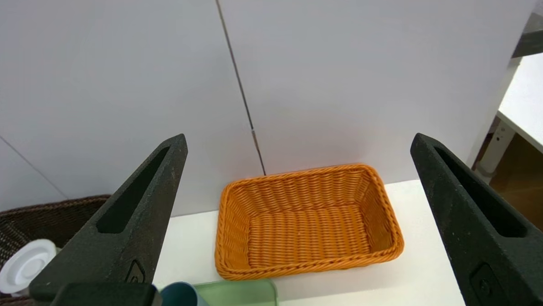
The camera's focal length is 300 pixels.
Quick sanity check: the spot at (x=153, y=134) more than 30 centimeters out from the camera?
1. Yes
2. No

1

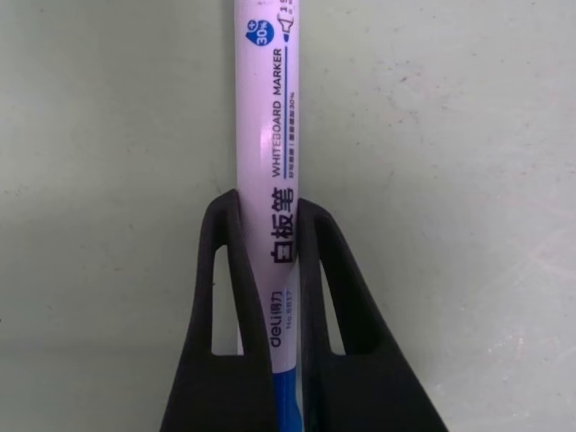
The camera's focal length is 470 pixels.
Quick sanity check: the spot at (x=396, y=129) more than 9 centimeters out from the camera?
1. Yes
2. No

1

